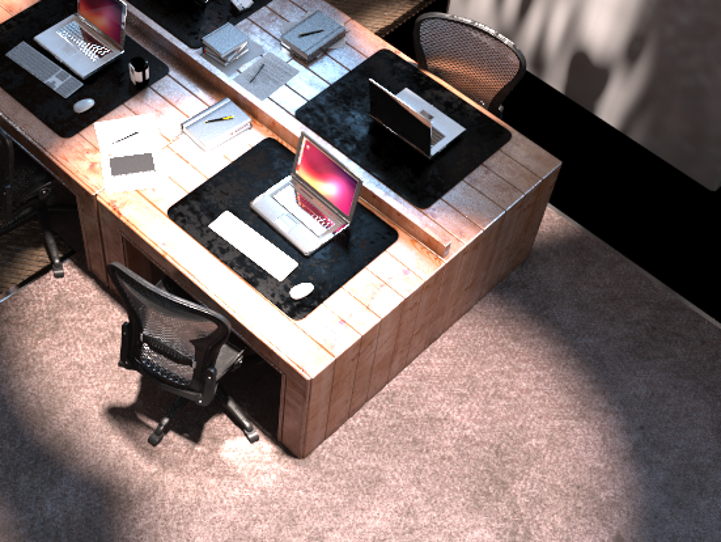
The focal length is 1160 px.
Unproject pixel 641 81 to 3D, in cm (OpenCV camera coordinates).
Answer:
(149, -100, 632)

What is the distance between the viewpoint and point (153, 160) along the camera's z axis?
17.7ft

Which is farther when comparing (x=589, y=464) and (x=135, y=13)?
(x=135, y=13)

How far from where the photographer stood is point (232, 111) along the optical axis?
18.2 ft

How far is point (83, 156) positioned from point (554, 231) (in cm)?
254

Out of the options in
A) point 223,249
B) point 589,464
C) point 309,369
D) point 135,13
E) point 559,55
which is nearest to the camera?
point 309,369

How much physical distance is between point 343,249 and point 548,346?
131cm

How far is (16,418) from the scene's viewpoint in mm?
5355

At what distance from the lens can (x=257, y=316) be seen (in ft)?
16.2

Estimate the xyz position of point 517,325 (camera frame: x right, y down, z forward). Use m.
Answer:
(0.79, 0.28, 5.93)

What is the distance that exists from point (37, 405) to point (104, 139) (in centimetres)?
130

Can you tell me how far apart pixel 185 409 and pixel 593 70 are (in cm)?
294

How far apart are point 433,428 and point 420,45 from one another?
1.90 metres

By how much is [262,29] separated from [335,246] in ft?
4.75

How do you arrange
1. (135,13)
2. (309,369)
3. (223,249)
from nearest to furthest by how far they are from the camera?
(309,369), (223,249), (135,13)

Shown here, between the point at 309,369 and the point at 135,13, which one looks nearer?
the point at 309,369

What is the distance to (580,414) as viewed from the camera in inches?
222

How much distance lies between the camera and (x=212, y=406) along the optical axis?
549 cm

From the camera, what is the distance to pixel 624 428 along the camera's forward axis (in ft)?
18.5

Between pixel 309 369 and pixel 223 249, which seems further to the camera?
pixel 223 249

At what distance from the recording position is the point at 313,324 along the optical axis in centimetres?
494

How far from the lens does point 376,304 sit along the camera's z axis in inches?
198

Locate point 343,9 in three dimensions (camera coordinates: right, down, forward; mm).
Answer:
(-109, -1614, 7243)
